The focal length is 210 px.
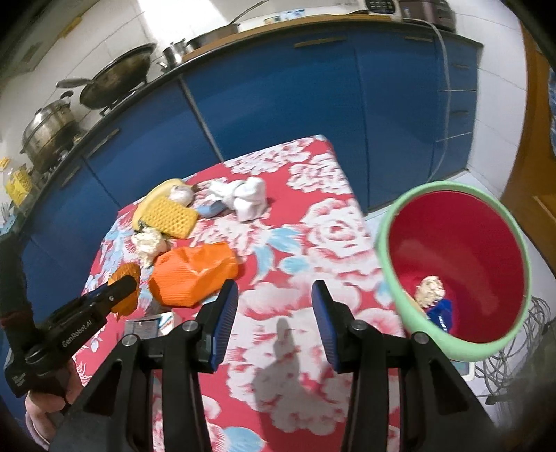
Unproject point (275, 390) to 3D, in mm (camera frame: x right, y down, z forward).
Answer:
(-1, 134, 142)

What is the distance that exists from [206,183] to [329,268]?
0.302 metres

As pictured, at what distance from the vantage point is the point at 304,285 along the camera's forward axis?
0.203 meters

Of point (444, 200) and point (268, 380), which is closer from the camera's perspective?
point (268, 380)

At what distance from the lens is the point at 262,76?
43.7cm

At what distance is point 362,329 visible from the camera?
0.238ft

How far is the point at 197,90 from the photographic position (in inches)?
16.65

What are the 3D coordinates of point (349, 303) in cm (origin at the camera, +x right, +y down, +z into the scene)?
(6.6, 6.6, 17.6)

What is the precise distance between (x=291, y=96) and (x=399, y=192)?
64.5cm

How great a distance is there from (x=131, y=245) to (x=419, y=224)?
1.716 feet

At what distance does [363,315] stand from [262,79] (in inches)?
21.40

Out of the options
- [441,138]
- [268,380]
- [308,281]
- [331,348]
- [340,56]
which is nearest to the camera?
[331,348]

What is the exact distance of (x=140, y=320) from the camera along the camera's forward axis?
0.665 ft

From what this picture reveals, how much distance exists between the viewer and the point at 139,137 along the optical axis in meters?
0.456

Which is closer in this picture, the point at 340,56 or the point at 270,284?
the point at 270,284

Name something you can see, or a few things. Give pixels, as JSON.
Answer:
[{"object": "orange mesh wrapper", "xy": [127, 275]}]

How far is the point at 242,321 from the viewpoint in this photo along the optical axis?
0.196 m

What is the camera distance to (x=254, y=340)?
179 mm
